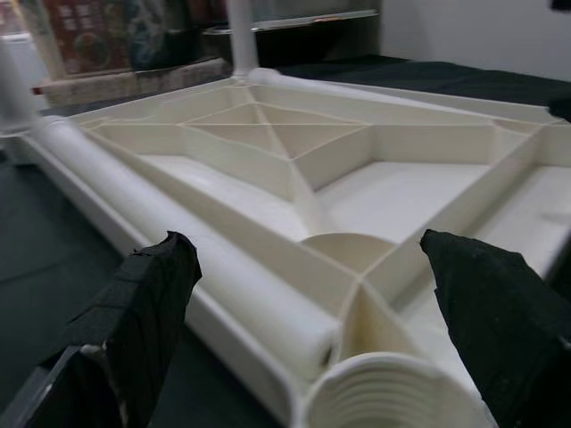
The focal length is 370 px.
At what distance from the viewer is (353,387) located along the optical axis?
4.35 inches

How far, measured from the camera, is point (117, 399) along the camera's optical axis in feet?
0.21

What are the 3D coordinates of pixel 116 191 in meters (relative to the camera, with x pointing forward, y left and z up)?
(0.251, 0.118, 0.017)

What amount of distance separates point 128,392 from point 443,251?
0.259 ft

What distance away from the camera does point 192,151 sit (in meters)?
0.36

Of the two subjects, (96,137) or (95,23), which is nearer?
(96,137)

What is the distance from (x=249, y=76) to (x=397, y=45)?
44.6cm

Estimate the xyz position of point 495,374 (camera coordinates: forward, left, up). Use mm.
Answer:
(74, -41, -32)

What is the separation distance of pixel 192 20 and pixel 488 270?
120.4 cm

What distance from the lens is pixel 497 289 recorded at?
0.07 metres

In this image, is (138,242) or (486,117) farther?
(486,117)

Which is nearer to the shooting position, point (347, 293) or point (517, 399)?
point (517, 399)

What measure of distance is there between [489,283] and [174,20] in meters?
1.16

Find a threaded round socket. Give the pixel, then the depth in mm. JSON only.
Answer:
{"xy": [393, 396], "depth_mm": 111}

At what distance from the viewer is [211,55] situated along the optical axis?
1.13 m

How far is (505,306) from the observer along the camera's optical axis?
69mm

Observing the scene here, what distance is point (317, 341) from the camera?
0.410ft

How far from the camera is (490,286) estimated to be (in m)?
0.07
